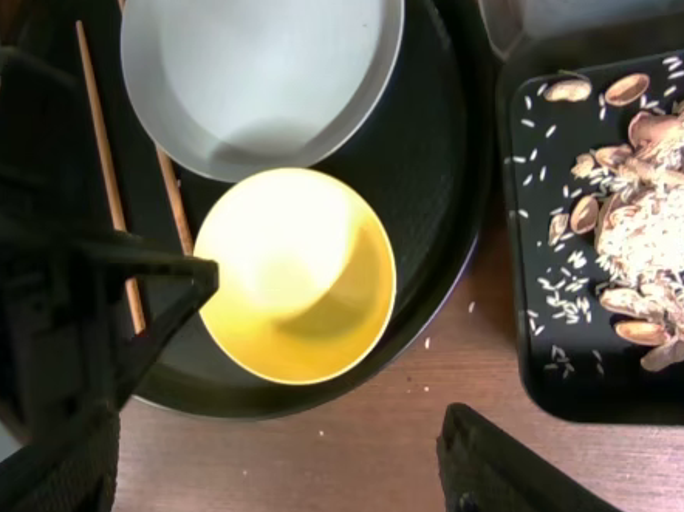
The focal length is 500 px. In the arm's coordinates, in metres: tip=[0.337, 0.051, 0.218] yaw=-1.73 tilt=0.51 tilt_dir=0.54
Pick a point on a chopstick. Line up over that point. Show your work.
Chopstick: at (116, 211)
Going straight down, the gripper lands at: (394, 295)
Offset right in the picture ≈ -0.205 m
Offset up in the picture ≈ 0.046 m
Picture right, in the arm's axes = (cos(yaw), sin(yaw)) = (cos(-1.73), sin(-1.73)) = (-0.159, -0.987)
Picture up, in the arm's axes = (-sin(yaw), cos(yaw)) = (0.987, -0.159)
Move = offset right × picture right + offset up × picture up = -0.205 × (-0.159, -0.987) + 0.046 × (0.987, -0.159) = (0.078, 0.195) m
Goal = tip + move = (0.337, 0.051) + (0.078, 0.195) = (0.415, 0.246) m
Distance to move = √(0.078² + 0.195²) = 0.210 m
Lined up to begin with (within 0.02 m)? 0.210 ≥ 0.02, so no
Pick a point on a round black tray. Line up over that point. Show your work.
Round black tray: at (415, 160)
Going straight down, the gripper lands at: (394, 295)
Offset right in the picture ≈ 0.006 m
Offset up in the picture ≈ 0.075 m
Picture right, in the arm's axes = (cos(yaw), sin(yaw)) = (cos(-1.73), sin(-1.73)) = (-0.159, -0.987)
Picture up, in the arm's axes = (-sin(yaw), cos(yaw)) = (0.987, -0.159)
Move = offset right × picture right + offset up × picture up = 0.006 × (-0.159, -0.987) + 0.075 × (0.987, -0.159) = (0.073, -0.018) m
Goal = tip + move = (0.337, 0.051) + (0.073, -0.018) = (0.410, 0.033) m
Distance to move = √(0.073² + (-0.018)²) = 0.075 m
Lined up to begin with (within 0.02 m)? 0.075 ≥ 0.02, so no
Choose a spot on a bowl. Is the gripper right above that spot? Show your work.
Bowl: at (296, 316)
Going straight down, the gripper lands at: (394, 295)
Offset right in the picture ≈ -0.067 m
Offset up in the picture ≈ -0.023 m
Picture right, in the arm's axes = (cos(yaw), sin(yaw)) = (cos(-1.73), sin(-1.73)) = (-0.159, -0.987)
Picture up, in the arm's axes = (-sin(yaw), cos(yaw)) = (0.987, -0.159)
Move = offset right × picture right + offset up × picture up = -0.067 × (-0.159, -0.987) + (-0.023) × (0.987, -0.159) = (-0.012, 0.070) m
Goal = tip + move = (0.337, 0.051) + (-0.012, 0.070) = (0.325, 0.121) m
Distance to move = √((-0.012)² + 0.070²) = 0.071 m
Lined up (within 0.02 m)? 0.071 ≥ 0.02, so no
